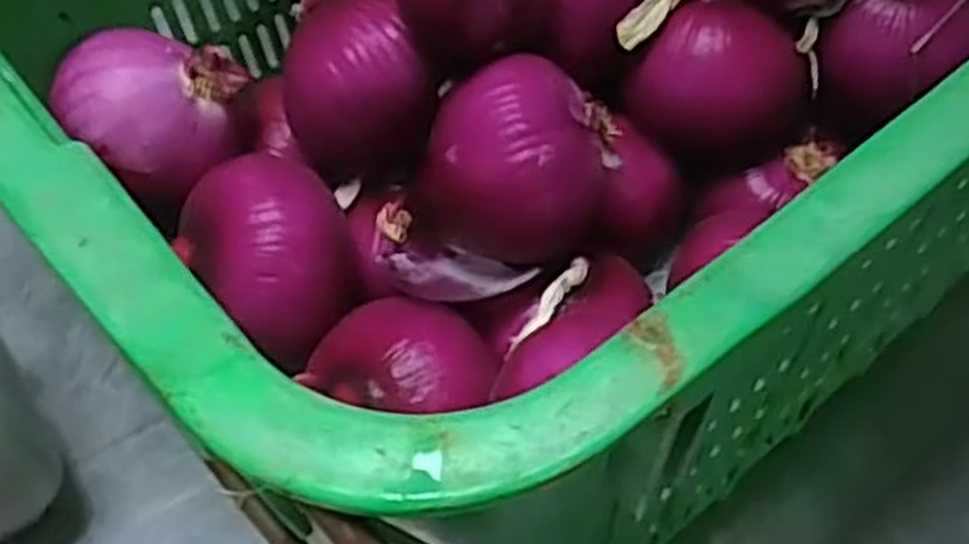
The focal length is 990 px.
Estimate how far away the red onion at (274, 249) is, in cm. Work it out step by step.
Edge pixels: (210, 170), (338, 320)
Physical span ≈ 9.6 cm
Span in the image = √((338 - 210)² + (320 - 170)²) = 197 px
Depth = focal length × physical span / span in the image = 990 × 9.6 / 197 = 48.2 cm
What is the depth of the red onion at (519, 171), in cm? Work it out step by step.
Edge pixels: (518, 54), (518, 264)
Physical span ≈ 10.0 cm
Span in the image = 264 - 54 = 210 px
Depth = focal length × physical span / span in the image = 990 × 10.0 / 210 = 47.1 cm
